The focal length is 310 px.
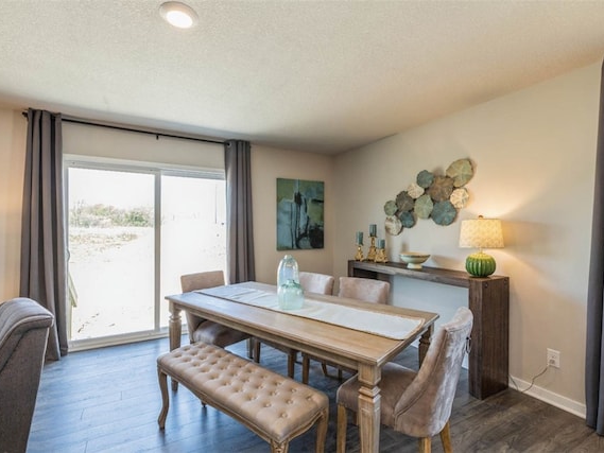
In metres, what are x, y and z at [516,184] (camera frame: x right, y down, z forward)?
(1.76, -0.35, 2.56)

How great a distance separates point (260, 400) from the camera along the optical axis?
1536 millimetres

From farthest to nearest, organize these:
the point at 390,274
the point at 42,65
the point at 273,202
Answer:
1. the point at 273,202
2. the point at 390,274
3. the point at 42,65

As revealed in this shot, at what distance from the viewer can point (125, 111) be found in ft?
9.82

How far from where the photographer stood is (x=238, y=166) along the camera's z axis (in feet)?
12.9

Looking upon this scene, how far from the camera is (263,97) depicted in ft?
8.73

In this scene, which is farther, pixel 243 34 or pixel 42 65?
pixel 42 65

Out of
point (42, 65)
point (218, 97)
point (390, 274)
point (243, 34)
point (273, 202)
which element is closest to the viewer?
point (243, 34)

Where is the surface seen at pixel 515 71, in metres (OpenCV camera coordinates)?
(1.53, -1.11, 2.23)

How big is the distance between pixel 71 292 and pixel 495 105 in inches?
176

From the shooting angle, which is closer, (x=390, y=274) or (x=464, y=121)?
(x=464, y=121)

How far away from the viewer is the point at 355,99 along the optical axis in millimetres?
2704

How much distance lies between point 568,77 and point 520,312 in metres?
1.79

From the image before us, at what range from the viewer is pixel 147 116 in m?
3.11

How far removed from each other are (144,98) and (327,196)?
2.78 meters

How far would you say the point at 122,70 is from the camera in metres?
2.19

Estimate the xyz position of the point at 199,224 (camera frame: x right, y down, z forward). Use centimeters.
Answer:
(-130, -3, 393)

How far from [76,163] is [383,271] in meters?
3.43

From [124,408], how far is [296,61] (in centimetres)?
272

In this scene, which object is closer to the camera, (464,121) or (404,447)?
(404,447)

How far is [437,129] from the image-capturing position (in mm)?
3179

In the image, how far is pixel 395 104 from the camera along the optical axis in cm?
282

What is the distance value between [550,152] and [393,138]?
1.64 metres
